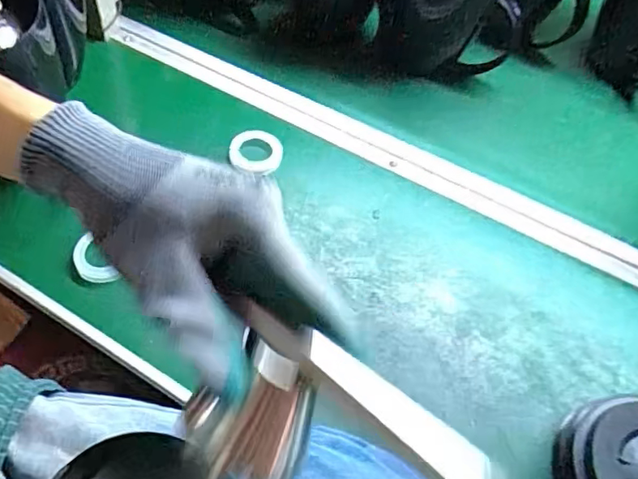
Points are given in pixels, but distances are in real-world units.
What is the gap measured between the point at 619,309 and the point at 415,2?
1.349 ft

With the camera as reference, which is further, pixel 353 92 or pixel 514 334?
pixel 353 92

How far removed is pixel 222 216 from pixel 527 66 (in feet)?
2.06

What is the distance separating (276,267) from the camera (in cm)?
25.1

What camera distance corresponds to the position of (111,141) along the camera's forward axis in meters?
0.26

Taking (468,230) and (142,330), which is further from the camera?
(468,230)

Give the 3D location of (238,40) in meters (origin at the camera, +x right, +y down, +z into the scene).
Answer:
(-0.122, -0.296, 0.832)

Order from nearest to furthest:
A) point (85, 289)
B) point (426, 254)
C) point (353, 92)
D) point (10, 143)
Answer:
point (10, 143) < point (85, 289) < point (426, 254) < point (353, 92)

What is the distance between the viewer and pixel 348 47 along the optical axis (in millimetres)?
789

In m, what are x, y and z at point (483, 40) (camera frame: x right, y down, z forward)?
(0.195, -0.241, 0.717)

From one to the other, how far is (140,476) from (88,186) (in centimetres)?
14.3

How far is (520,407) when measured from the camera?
1.747 ft

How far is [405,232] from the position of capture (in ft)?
2.00

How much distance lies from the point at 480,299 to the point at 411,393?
121 mm

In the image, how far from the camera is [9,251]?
1.732 ft

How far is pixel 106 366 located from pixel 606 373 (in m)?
0.48

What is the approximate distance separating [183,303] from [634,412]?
1.356ft

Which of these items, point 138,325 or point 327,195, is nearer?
point 138,325

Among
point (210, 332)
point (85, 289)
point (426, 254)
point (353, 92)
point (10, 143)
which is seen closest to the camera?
point (210, 332)

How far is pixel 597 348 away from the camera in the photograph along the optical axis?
573 millimetres

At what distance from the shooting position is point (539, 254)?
630 millimetres

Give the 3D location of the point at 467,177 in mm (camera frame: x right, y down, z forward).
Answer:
(162, -70, 662)

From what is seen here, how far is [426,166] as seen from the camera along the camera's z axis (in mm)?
663
